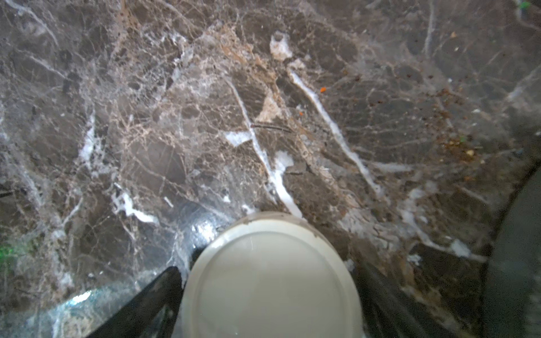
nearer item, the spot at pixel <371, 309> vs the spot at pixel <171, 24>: The spot at pixel <371, 309>.
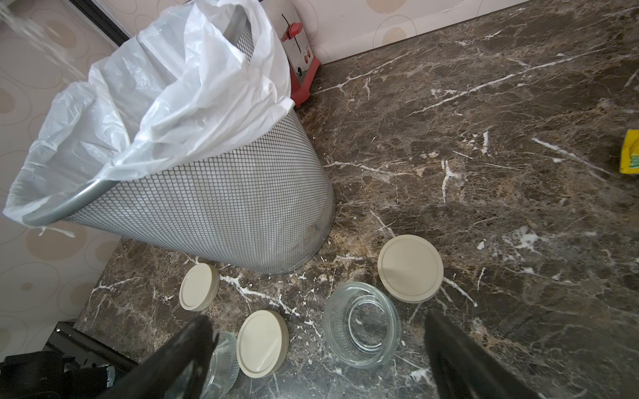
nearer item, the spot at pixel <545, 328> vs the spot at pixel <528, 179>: The spot at pixel <545, 328>.
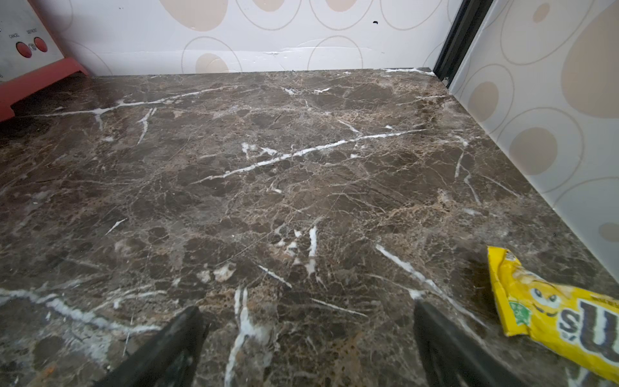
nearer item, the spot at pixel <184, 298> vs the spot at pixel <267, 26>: The spot at pixel <184, 298>.
